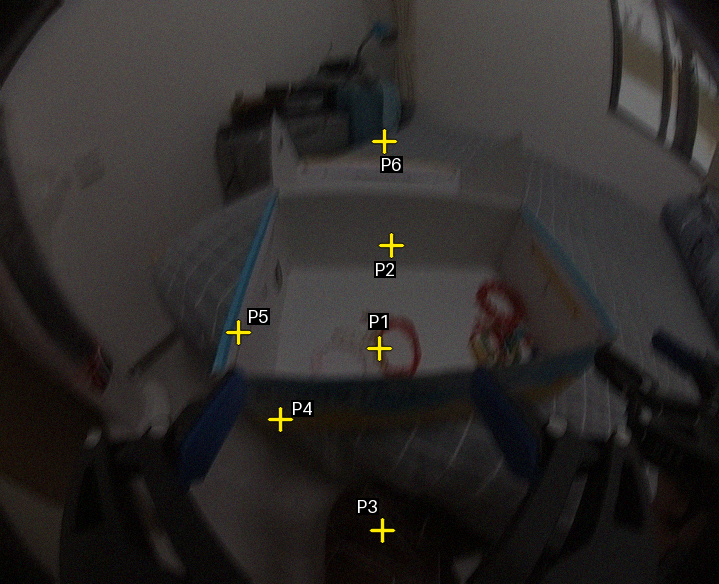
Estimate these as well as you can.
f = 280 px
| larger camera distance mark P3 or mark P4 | mark P3 |
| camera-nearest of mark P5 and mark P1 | mark P5 |
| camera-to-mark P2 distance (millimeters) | 370 |
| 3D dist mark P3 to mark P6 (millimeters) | 1162 |
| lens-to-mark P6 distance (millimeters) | 972 |
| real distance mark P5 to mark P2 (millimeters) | 244 |
